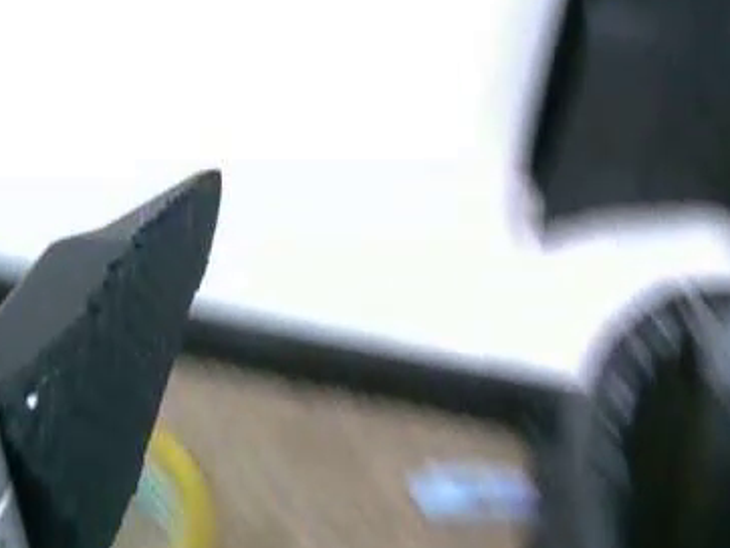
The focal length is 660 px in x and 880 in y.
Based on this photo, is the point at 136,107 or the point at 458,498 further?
the point at 458,498

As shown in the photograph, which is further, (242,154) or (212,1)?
(242,154)

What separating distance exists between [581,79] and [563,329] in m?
0.217

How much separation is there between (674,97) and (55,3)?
1.214 feet

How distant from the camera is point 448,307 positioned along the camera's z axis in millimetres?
516

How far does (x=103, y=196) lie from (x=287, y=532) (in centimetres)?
21.8

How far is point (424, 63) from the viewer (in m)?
0.400

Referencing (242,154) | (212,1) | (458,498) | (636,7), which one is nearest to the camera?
(636,7)

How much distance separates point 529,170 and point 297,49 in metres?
0.153

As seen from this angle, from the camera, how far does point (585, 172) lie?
39.2cm

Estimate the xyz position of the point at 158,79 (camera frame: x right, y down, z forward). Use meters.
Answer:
(-0.129, -0.092, 0.415)

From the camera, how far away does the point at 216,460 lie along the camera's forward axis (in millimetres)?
492

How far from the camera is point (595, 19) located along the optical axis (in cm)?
33.1

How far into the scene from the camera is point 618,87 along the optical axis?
0.360m

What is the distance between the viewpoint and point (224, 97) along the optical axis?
0.421 m

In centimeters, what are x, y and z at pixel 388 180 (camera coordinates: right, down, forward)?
(1.7, -4.9, 45.2)

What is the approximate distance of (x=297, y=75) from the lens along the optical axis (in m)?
0.410

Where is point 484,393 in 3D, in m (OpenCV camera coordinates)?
(0.102, 0.075, 0.551)

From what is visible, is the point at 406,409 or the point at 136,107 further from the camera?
the point at 406,409

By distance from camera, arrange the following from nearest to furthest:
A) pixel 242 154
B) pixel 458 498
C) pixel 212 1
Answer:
pixel 212 1
pixel 242 154
pixel 458 498

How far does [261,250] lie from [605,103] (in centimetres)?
25.8

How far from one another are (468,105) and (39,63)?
0.883 feet

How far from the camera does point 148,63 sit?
1.343 feet
